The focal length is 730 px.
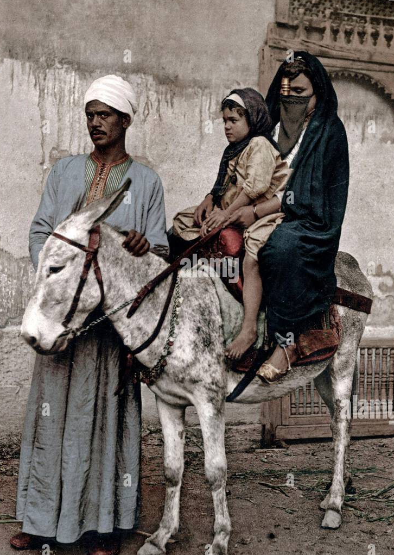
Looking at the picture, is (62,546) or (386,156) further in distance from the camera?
(386,156)

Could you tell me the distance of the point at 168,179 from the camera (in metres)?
6.26

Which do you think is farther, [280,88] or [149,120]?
[149,120]

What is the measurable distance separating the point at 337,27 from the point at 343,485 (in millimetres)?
3945

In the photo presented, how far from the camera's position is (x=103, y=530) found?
158 inches

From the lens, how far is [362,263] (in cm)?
676

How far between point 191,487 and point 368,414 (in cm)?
205

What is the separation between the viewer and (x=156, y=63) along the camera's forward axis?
619 cm

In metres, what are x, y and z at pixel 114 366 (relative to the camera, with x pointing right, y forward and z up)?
(-0.46, 4.06, -0.49)

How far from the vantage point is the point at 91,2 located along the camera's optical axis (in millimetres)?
6028

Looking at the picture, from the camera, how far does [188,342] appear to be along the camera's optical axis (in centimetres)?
393

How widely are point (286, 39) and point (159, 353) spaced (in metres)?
3.51

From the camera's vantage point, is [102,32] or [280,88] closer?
[280,88]

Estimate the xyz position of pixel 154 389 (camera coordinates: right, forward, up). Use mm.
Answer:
(-235, 4085, -626)

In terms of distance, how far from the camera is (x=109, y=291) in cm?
382

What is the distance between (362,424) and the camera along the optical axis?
6.63 meters

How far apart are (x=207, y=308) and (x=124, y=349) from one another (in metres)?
0.52

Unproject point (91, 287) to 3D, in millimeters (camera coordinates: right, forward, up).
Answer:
(-539, 3746, -50)

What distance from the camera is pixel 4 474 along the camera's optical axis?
5.64 m

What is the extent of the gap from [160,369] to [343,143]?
68.2 inches

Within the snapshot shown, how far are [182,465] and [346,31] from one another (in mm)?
4264
